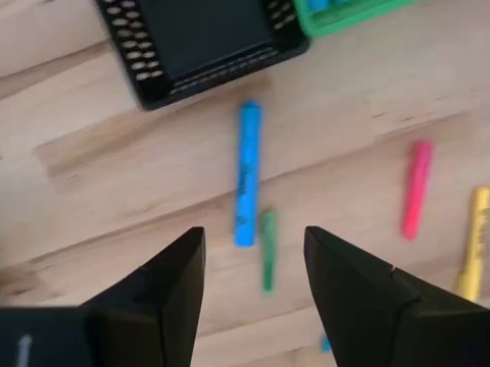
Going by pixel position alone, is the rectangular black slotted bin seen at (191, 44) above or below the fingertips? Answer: Above
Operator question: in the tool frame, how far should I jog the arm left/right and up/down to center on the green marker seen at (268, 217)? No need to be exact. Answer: Right: 26 mm, down: 69 mm
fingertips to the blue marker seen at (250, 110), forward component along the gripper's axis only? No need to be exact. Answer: About 155 mm
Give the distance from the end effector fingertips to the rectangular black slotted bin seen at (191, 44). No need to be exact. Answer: About 186 mm
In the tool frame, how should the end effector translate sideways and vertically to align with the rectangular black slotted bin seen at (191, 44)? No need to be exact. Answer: Left: 37 mm, up: 71 mm
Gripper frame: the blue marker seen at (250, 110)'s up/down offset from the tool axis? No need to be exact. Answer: Up: 24 mm
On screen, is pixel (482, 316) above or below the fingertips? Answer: Below
